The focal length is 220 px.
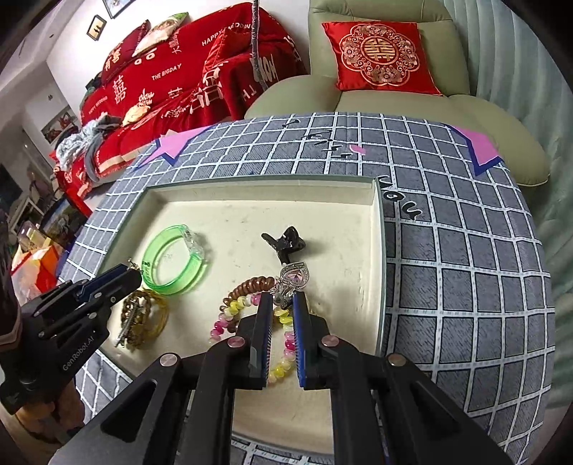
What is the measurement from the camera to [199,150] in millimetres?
343

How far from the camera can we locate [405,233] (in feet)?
0.58

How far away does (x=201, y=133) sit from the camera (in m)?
0.39

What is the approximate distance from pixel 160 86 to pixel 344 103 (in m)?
1.42

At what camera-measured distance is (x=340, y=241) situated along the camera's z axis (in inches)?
7.30

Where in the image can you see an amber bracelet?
(158,315)

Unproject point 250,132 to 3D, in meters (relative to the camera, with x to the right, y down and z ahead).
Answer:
(-0.051, -0.188, 0.334)

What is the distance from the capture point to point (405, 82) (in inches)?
20.71

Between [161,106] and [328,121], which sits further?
[161,106]

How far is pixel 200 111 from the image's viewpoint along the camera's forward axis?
71.9 cm

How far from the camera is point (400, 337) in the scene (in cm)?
13.3

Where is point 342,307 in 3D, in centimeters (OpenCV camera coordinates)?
(4.6, 4.7, 15.5)

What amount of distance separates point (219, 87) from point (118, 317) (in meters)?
0.79

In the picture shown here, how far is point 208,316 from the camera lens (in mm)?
173

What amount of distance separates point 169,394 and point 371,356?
0.245 feet

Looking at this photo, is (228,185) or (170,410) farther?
(228,185)

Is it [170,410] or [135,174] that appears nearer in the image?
[170,410]

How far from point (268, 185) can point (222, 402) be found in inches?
7.54
